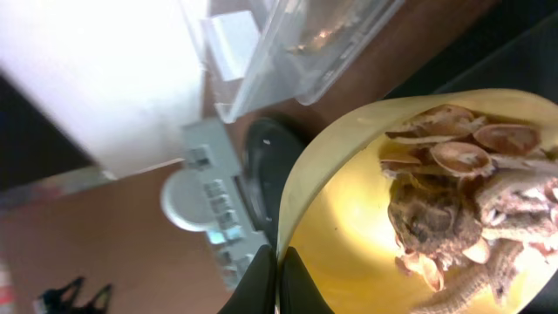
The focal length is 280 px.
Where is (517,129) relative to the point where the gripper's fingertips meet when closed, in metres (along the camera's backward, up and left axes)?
(-0.010, 0.045, -0.090)

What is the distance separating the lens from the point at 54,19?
0.455m

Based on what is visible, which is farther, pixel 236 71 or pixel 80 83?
pixel 80 83

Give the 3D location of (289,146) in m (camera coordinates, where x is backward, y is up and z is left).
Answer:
(-0.420, 0.015, -0.020)

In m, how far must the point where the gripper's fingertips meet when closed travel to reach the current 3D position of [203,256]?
1.162

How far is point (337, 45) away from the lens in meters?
0.240

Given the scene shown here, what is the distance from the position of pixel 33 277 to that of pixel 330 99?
1.248 metres

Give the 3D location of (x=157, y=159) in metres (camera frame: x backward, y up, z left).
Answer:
(-1.204, -0.013, 0.508)

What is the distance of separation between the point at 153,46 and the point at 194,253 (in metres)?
0.838

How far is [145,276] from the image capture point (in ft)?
3.531

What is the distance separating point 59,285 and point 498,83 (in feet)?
4.359

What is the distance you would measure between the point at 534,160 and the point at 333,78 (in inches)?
7.80

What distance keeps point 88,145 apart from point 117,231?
40.7 centimetres

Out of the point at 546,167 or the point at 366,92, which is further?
the point at 366,92

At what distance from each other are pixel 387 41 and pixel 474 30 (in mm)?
64

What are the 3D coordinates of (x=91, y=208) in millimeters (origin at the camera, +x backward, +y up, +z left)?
(-1112, -209, 731)

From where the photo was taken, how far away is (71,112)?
693mm

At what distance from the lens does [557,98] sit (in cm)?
13.9

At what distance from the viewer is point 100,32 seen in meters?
0.513

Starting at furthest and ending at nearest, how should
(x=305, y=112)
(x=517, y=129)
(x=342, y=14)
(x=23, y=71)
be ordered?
(x=23, y=71) > (x=305, y=112) > (x=342, y=14) > (x=517, y=129)

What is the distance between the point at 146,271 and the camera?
108.4 centimetres

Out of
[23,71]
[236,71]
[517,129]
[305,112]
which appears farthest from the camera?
[23,71]

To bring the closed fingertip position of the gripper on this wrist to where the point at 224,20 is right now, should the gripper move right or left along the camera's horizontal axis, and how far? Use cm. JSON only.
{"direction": "left", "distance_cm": 6.1}

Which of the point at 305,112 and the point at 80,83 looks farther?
the point at 80,83

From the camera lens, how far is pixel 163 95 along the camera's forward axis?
785 millimetres

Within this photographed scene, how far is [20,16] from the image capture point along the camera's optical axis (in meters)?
0.430

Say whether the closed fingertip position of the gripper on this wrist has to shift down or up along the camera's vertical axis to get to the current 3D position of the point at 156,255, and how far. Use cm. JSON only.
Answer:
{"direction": "down", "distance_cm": 35.6}
